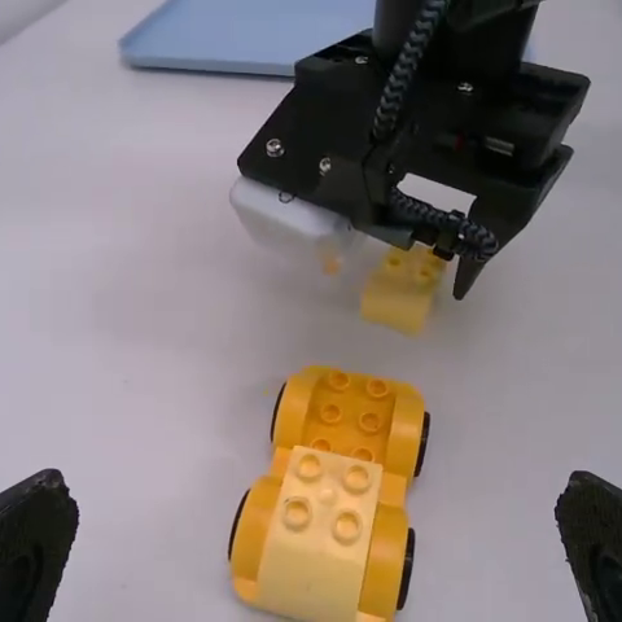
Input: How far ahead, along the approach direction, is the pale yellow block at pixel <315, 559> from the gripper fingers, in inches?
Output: 1.4
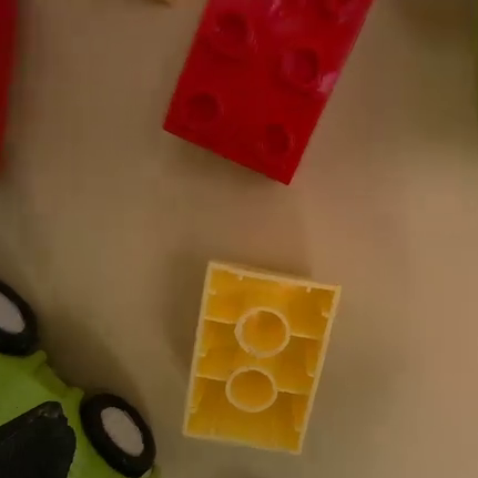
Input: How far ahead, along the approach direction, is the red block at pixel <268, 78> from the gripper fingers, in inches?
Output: 1.3
